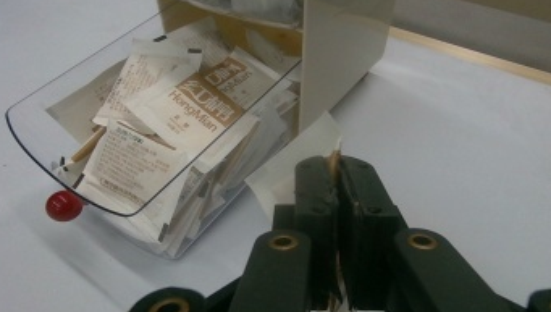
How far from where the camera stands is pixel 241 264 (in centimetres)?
20.7

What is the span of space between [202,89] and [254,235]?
3.76 inches

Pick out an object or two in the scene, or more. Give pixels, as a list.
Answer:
- white sachet [293,165]

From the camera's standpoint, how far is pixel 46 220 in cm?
23.1

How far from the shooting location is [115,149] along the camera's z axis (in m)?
0.202

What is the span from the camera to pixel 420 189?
245 mm

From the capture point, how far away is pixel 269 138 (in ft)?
0.739

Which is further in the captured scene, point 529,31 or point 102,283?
point 529,31

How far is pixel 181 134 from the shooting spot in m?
0.206

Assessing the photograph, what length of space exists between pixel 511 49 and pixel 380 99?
1.736m

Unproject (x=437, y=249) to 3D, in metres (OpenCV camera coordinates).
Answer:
(0.031, 0.018, 0.065)

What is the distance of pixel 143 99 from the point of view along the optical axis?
0.708 ft

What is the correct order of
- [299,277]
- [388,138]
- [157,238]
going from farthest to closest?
[388,138] > [157,238] > [299,277]

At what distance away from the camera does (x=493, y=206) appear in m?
0.235

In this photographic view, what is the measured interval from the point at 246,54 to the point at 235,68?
1.6 cm

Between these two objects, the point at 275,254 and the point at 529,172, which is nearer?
the point at 275,254

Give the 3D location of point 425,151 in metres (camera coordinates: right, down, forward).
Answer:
(0.121, -0.004, 0.274)

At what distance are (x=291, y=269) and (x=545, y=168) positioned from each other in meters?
0.287
